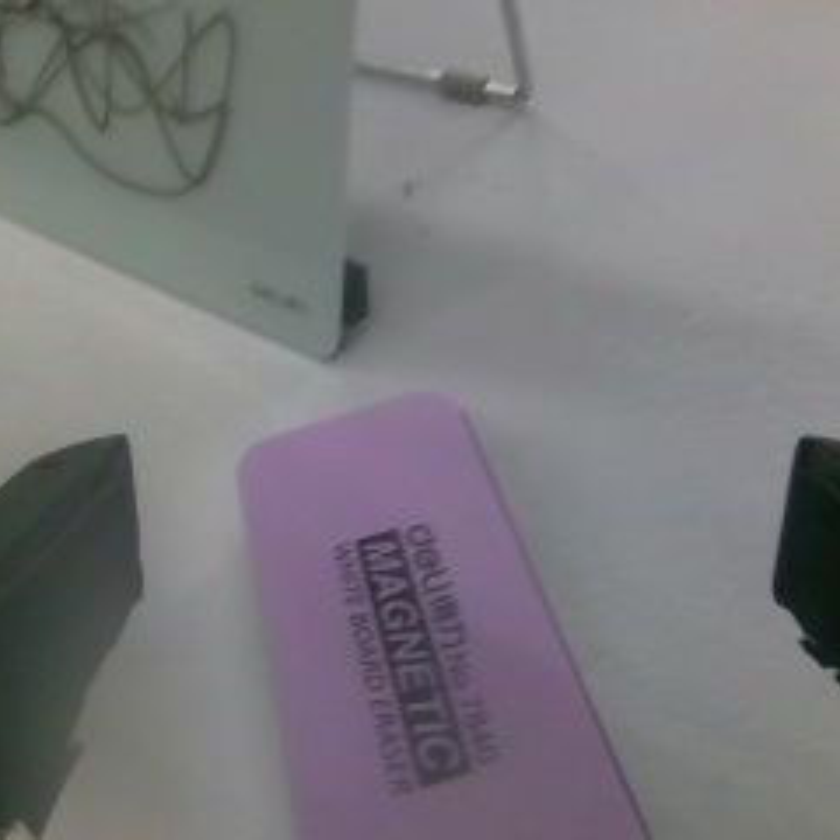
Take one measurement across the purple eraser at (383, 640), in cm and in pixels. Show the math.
Physical size: about 4.9 cm
Opposite edges: (276, 659), (548, 613)
Apparent size = sqrt((548 - 276)^2 + (659 - 613)^2) = 276 px
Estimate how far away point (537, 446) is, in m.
0.190
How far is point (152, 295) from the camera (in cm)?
24.9
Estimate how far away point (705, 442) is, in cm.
18.4
